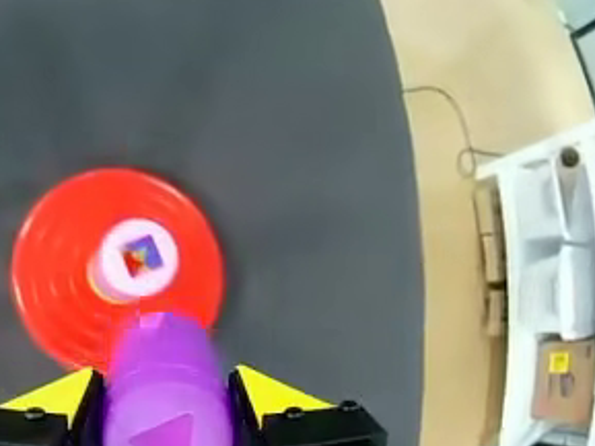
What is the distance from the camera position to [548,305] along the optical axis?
1317mm

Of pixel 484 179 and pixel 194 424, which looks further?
pixel 484 179

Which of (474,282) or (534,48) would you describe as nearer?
(474,282)

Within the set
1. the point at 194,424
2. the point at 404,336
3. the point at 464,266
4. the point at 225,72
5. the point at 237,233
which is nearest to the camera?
the point at 194,424

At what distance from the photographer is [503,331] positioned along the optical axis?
4.866 ft

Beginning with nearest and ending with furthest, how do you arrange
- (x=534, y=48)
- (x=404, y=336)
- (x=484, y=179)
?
(x=404, y=336) < (x=484, y=179) < (x=534, y=48)

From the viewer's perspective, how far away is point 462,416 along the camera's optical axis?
1384mm

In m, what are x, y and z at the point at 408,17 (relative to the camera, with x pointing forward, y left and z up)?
(1.588, -0.491, 0.807)

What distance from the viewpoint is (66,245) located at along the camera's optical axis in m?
0.30

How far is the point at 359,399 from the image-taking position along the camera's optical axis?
1.340ft

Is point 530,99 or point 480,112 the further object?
point 530,99

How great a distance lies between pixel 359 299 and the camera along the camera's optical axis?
16.74 inches

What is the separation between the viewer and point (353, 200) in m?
0.44

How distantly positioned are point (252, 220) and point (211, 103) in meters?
0.12

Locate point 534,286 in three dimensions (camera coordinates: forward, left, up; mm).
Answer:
(1382, -863, -220)

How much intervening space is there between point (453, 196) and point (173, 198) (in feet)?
4.34

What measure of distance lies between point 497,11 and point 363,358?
217.7 cm

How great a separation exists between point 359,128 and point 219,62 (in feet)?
0.54

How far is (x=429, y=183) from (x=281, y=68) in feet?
3.64

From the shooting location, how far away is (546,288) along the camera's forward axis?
4.377ft

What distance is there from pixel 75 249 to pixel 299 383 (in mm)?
230

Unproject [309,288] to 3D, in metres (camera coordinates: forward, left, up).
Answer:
(0.403, -0.012, -0.061)

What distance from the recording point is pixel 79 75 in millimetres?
342
